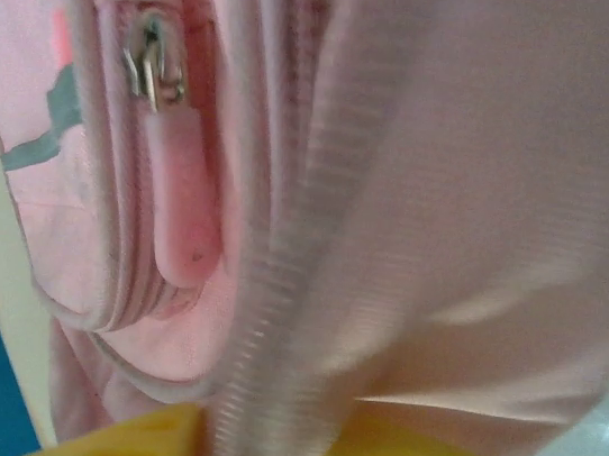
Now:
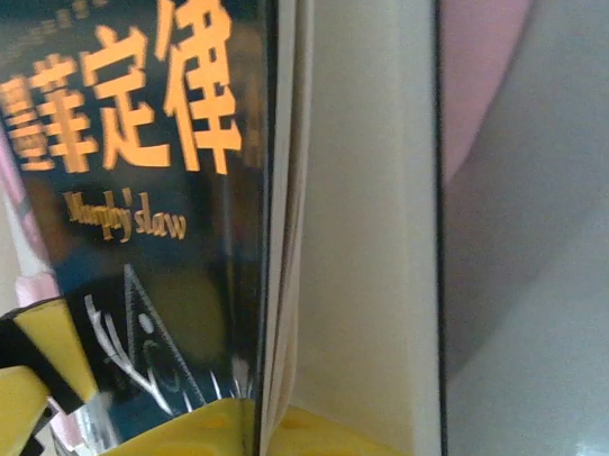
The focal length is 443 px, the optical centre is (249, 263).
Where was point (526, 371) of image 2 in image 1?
out of view
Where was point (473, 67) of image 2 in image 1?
out of view
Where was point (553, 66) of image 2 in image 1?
out of view
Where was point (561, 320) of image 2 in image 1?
out of view
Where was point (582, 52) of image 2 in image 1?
out of view
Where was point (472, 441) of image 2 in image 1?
out of view
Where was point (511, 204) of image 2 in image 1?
out of view
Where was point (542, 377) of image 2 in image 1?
out of view
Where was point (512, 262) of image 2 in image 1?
out of view
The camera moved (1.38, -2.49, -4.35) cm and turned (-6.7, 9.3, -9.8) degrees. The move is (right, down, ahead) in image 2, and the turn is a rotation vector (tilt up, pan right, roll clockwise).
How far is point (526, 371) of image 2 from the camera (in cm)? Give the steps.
In image 1: out of view, so can't triangulate
Estimated depth ≈ 11.1 cm
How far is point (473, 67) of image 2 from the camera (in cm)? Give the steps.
In image 1: out of view, so can't triangulate
Estimated depth ≈ 10.5 cm
